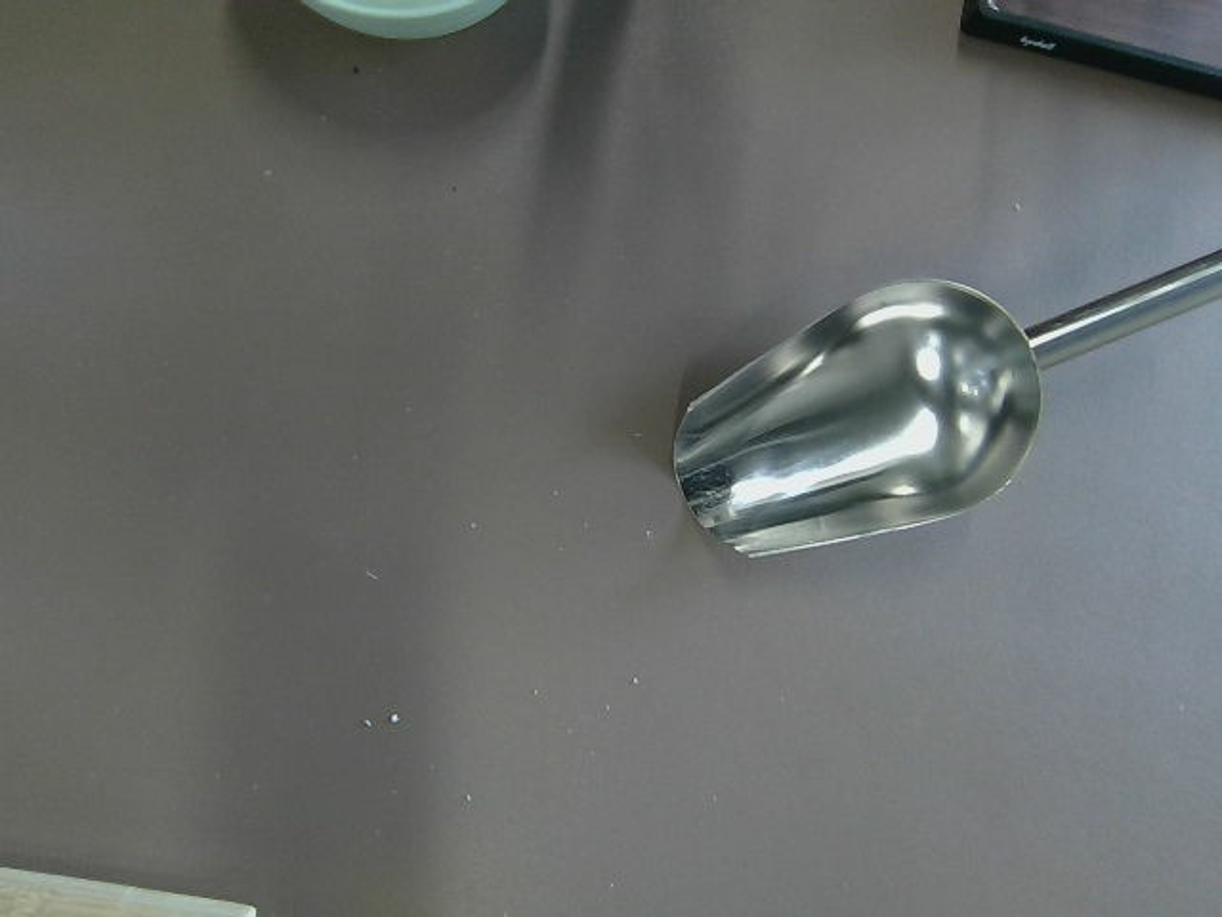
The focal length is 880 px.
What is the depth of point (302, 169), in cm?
37.6
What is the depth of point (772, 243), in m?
0.394
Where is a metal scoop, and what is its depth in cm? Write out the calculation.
Pixel: (892, 415)
Edges: (697, 521), (1111, 295)
Span in the image = sqrt((1111 - 697)^2 + (521 - 295)^2) = 472 px
Physical span ≈ 19.3 cm
Distance from the camera = focal length * physical span / span in the image = 880 * 19.3 / 472 = 36.0 cm
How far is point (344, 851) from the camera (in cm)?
36.7
